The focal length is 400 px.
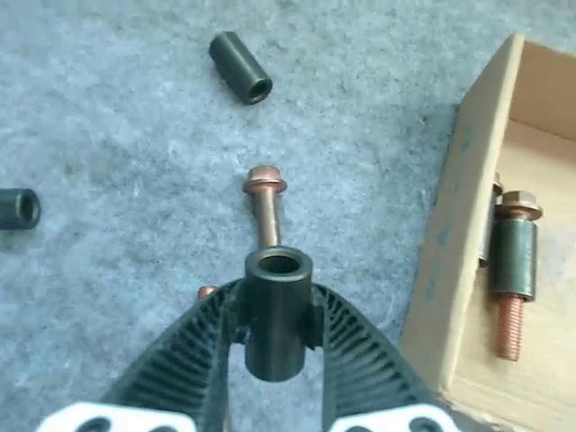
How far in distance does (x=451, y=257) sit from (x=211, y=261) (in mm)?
101

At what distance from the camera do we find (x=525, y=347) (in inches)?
7.15

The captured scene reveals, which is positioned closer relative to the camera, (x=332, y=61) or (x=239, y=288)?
(x=239, y=288)

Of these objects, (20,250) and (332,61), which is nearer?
(20,250)

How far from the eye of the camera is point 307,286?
0.11 meters

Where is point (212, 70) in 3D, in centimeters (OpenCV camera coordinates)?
(-4.5, -7.7, 21.6)

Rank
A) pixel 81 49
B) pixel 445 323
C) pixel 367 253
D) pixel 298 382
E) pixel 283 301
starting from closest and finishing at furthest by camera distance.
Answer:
pixel 283 301
pixel 445 323
pixel 298 382
pixel 367 253
pixel 81 49

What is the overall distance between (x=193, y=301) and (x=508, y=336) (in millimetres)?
135

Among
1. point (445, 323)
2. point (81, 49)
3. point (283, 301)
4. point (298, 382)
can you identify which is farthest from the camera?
point (81, 49)

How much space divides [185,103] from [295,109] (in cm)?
5.6

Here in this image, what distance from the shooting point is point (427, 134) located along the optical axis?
21.6cm

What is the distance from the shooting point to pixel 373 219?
19.7 centimetres

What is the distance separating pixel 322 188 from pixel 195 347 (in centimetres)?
12.0

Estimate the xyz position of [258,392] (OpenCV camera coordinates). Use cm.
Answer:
(-1.6, 7.3, 16.7)

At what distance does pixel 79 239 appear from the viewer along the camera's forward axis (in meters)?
0.18

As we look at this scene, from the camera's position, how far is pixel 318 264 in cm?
18.7

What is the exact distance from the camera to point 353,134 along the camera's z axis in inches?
8.32

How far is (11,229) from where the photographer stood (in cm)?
17.4

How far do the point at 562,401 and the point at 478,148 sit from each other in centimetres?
11.7

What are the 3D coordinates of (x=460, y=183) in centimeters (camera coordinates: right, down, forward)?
(6.9, -1.4, 17.2)

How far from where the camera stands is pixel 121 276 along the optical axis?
178mm

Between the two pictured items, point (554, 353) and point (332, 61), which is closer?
point (554, 353)

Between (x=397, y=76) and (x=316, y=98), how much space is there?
0.161 feet
